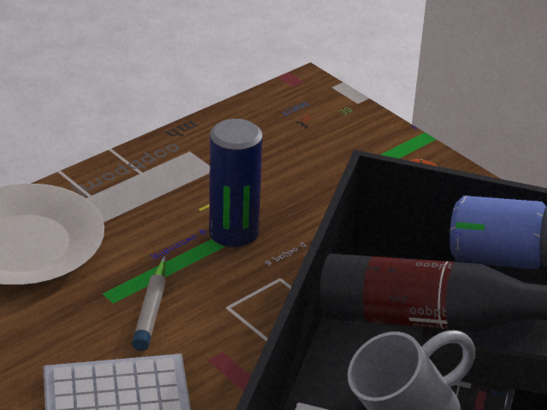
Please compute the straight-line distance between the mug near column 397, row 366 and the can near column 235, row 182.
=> around 0.33 m
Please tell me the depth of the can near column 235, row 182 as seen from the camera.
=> around 1.40 m
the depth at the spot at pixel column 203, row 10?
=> around 3.12 m
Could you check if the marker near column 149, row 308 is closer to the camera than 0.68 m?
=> no
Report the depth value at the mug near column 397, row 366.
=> around 1.15 m
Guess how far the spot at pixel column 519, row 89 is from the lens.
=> around 1.82 m
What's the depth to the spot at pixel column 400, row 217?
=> around 1.43 m
